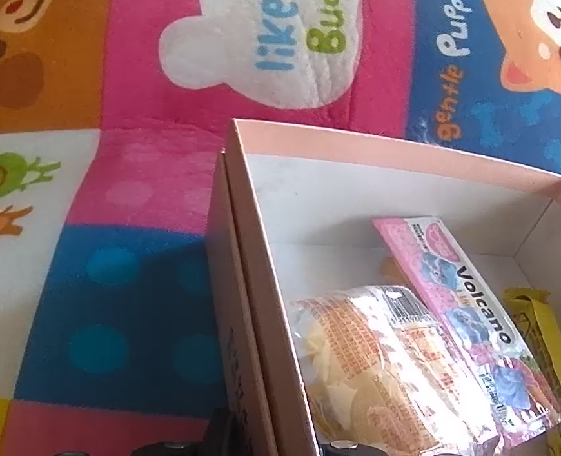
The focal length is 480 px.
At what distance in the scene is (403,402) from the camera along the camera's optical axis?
5.60 inches

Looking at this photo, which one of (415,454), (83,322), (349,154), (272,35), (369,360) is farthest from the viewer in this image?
(272,35)

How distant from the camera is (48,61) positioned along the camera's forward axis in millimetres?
274

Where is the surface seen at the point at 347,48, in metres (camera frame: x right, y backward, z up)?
(0.044, -0.303, 0.120)

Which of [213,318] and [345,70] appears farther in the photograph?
[345,70]

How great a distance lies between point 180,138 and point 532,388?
0.779ft

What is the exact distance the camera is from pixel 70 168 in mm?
266

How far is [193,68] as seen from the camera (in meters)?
0.29

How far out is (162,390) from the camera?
163 millimetres

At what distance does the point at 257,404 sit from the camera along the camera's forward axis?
0.371 feet

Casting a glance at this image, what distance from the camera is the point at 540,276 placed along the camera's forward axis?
0.822 ft

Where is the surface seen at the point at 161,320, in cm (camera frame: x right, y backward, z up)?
(-4.8, -18.7, -3.6)

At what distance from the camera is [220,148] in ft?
0.96

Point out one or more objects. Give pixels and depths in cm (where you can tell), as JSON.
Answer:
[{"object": "colourful cartoon play mat", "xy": [61, 283], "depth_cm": 19.5}, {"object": "pink box", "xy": [255, 296], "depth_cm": 13.2}, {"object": "pink Volcano packet", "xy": [474, 322], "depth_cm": 20.0}, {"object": "clear-wrapped bread pack", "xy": [377, 373]}]

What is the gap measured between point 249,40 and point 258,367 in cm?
23.5

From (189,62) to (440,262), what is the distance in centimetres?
19.2

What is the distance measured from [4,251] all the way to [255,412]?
0.16 metres

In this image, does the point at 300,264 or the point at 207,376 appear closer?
the point at 207,376
